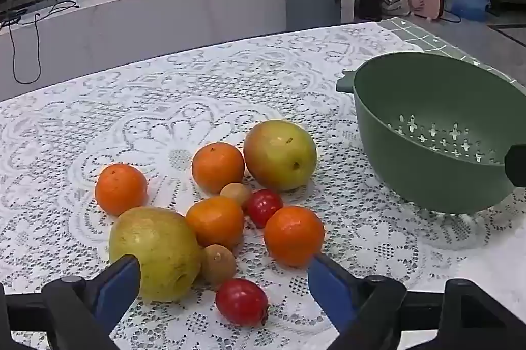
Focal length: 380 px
Question: What width must the gripper clear to close on the green apple located at column 279, row 151? Use a full sentence.
Answer: The real width of the green apple located at column 279, row 151 is roughly 6.2 cm.

Question: What is the distance between the camera and the green apple located at column 279, row 151? Use a full sentence.
Answer: Relative to the camera, the green apple located at column 279, row 151 sits at a depth of 30.6 cm.

